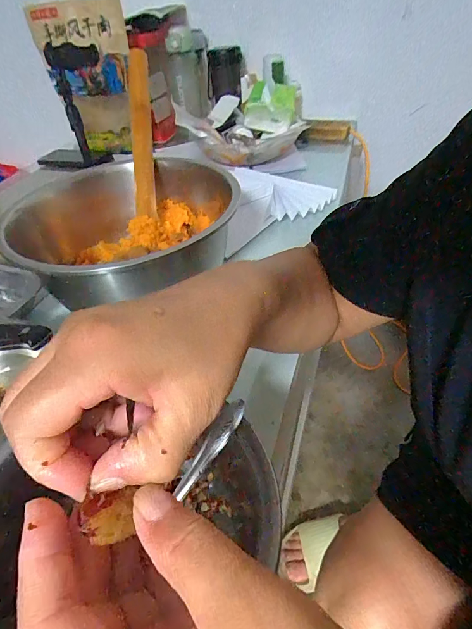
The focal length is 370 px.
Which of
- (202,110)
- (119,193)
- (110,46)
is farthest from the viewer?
(202,110)

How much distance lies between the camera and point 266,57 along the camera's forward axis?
0.882m

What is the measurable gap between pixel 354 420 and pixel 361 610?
0.597m

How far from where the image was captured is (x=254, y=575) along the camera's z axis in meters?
0.117

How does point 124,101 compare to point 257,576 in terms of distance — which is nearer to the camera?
point 257,576

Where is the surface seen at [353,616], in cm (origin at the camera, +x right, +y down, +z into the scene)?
(10.6, 27.4, 33.2)

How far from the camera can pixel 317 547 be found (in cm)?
64.3

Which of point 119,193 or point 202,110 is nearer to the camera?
point 119,193

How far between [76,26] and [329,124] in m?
0.548

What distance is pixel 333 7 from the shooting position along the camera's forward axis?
839 millimetres

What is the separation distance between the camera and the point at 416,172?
28.3 cm

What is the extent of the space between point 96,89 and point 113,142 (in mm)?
108

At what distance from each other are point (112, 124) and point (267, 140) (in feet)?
1.407

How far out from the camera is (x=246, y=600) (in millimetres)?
111

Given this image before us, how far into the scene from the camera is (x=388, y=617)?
0.323 meters

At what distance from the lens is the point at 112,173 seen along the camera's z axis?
1.686 feet

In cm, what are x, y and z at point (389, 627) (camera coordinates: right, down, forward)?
(13.3, 27.2, 31.8)

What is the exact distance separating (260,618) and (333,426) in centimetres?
84.1

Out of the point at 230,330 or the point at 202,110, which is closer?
the point at 230,330

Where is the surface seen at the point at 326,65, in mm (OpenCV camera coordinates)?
(224, -618, 907)

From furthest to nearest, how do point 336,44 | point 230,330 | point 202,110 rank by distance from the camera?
point 202,110, point 336,44, point 230,330

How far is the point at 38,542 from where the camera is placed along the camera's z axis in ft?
0.425

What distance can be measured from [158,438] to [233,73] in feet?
3.669
